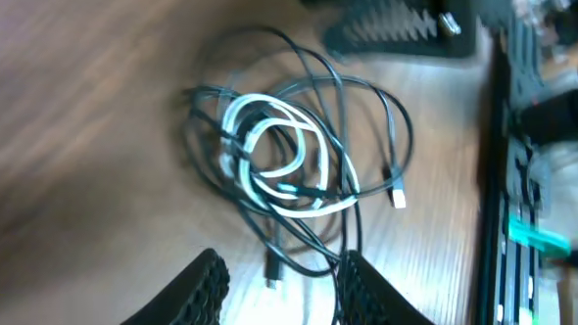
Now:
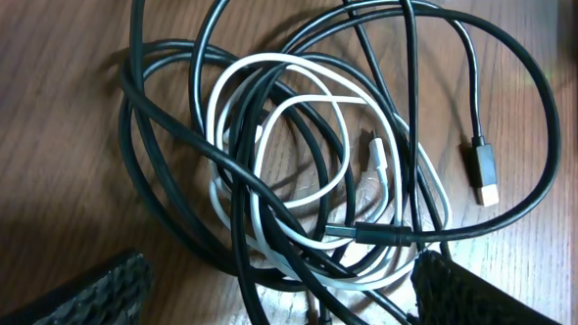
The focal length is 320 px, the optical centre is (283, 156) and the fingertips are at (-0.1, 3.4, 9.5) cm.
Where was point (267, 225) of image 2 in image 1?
[252, 180]
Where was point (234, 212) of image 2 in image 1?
[235, 168]
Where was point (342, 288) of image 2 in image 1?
[286, 215]
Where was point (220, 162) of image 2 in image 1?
[231, 142]
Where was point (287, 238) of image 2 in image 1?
[262, 189]
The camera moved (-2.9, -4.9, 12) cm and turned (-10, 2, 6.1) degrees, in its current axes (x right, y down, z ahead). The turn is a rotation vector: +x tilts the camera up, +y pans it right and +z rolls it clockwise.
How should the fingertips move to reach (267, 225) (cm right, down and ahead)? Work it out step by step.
Same point in image 1: (252, 180)
Lens distortion: small
Without the rotation = (252, 180) rotated by (10, -2, -6.1) degrees = (240, 128)
Parallax in y = 128 - 225 = -97 px
Pixels from centre = 128 - 156 = -28 px
Depth = (focal length × move down - pixels from centre × move ahead) / parallax = (320 × (-4.9) - (-28) × 12) / (-97) = (-1568 - (-336)) / (-97) = -1232 / (-97) = 12.7 cm
Right of the camera = (x - centre x) × depth / focal length = (267 - 283) × 12.7 / 320 = -0.6 cm
Down from the camera = (y - centre y) × depth / focal length = (225 - 156) × 12.7 / 320 = 2.7 cm
From the fingertips = (right, down, depth) - fingertips = (-0.6, 2.7, 12.7) - (-0.1, 3.4, 9.5) = (-0.5, -0.7, 3.2) cm
Between the fingers? no
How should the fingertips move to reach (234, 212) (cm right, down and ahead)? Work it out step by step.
Same point in image 1: (235, 168)
Lens distortion: small
Without the rotation = (235, 168) rotated by (10, -2, -6.1) degrees = (222, 118)
Parallax in y = 118 - 212 = -94 px
Pixels from centre = 118 - 156 = -38 px
Depth = (focal length × move down - pixels from centre × move ahead) / parallax = (320 × (-4.9) - (-38) × 12) / (-94) = (-1568 - (-456)) / (-94) = -1112 / (-94) = 11.8 cm
Right of the camera = (x - centre x) × depth / focal length = (234 - 283) × 11.8 / 320 = -1.8 cm
Down from the camera = (y - centre y) × depth / focal length = (212 - 156) × 11.8 / 320 = 2.1 cm
From the fingertips = (right, down, depth) - fingertips = (-1.8, 2.1, 11.8) - (-0.1, 3.4, 9.5) = (-1.7, -1.3, 2.3) cm
Between the fingers? no
